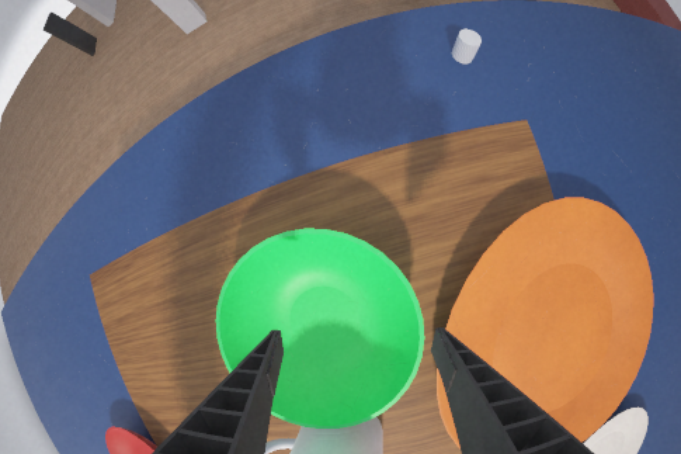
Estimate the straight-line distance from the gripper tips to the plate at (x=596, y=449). ~0.371 metres
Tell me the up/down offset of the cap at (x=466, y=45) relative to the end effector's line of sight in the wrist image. 0.176 metres up
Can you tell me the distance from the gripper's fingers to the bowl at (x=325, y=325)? ~0.091 metres
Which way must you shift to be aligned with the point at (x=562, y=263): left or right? Right
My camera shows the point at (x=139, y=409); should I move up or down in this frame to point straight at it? Down
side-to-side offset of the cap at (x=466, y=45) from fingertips 0.092 metres to the right
